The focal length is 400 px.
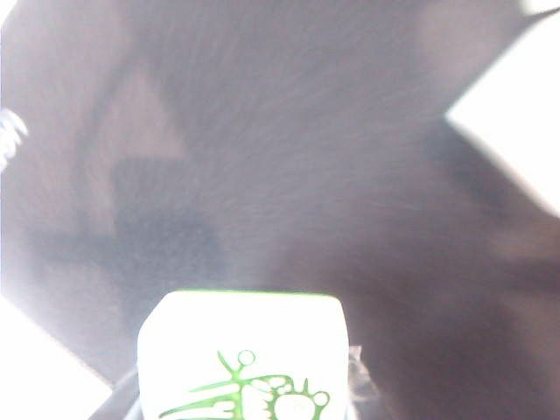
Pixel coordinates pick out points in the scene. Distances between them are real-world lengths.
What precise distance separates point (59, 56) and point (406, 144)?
4.26 inches

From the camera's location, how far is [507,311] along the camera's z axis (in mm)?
129

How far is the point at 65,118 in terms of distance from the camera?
126 millimetres

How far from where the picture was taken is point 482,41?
108 millimetres

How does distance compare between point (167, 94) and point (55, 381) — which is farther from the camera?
point (55, 381)

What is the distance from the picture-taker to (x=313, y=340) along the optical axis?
0.254ft

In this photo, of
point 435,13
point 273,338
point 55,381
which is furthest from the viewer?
point 55,381

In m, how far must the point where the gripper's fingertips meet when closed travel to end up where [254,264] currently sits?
0.043

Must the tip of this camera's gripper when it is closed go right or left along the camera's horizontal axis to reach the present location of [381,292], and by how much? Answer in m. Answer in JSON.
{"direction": "right", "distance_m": 0.040}

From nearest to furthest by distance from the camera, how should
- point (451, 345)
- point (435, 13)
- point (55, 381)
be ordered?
point (435, 13) < point (451, 345) < point (55, 381)

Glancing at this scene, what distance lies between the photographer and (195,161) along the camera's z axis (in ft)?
0.411

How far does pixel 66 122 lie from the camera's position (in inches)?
4.99

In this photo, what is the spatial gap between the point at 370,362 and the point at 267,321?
74 millimetres

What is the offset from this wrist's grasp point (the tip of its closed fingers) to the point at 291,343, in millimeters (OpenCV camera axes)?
(10, -12, -18)

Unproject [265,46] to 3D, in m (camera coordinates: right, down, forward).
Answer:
(-0.006, -0.047, 0.114)

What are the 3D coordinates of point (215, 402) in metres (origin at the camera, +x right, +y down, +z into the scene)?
(-0.014, 0.038, 0.078)

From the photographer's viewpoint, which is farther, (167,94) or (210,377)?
(167,94)

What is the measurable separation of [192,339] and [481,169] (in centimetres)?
9.3

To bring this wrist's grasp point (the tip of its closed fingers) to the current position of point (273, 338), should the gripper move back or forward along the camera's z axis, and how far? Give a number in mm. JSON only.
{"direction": "back", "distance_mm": 18}

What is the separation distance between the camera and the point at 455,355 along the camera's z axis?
134mm

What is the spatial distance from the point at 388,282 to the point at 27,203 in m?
0.124

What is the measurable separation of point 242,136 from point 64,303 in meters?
0.091

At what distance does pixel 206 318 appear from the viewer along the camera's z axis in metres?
0.079

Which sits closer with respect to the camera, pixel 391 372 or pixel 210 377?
pixel 210 377

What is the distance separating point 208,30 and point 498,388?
0.148 m

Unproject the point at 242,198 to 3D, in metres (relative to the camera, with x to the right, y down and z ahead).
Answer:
(-0.014, -0.004, 0.127)

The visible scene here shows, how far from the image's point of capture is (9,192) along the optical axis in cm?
13.5
